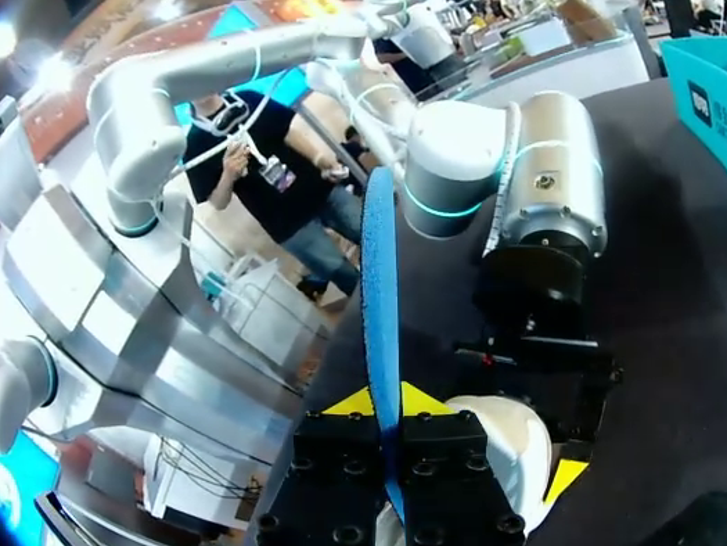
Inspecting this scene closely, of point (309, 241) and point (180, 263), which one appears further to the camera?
point (309, 241)

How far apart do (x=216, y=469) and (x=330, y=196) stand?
3.712 feet

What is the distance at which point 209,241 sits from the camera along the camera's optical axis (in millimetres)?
2298

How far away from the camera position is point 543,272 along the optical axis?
0.128m

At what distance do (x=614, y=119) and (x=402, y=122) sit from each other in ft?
1.335

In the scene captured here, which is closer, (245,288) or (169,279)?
(169,279)

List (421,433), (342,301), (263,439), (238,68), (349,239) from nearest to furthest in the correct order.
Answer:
1. (421,433)
2. (238,68)
3. (263,439)
4. (349,239)
5. (342,301)

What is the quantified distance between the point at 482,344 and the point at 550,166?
0.157 metres

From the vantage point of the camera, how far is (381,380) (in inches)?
3.30

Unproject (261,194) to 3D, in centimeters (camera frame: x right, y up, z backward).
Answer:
(-38.2, 28.7, -100.6)

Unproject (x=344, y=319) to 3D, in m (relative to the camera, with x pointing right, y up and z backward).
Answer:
(-0.034, -0.079, -0.496)

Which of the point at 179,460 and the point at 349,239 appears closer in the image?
the point at 179,460

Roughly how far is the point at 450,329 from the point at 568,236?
0.182m

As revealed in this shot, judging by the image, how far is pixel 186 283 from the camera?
0.562 metres

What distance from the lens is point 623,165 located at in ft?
0.865

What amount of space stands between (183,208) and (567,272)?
2.109 feet

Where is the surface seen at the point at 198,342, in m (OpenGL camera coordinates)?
(-0.394, -0.162, -0.598)

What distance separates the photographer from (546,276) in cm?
12.7

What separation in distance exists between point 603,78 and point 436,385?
3.450 feet

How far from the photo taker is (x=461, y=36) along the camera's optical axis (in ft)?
7.928

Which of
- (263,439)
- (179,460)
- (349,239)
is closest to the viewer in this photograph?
(263,439)

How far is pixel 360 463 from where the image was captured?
0.070 m

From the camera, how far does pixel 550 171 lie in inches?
7.46
